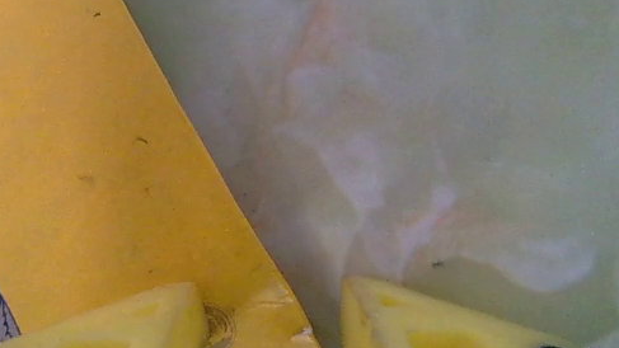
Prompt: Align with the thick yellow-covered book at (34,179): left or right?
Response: left

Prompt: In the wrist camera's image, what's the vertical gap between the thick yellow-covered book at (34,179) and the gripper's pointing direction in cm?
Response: up 2.0

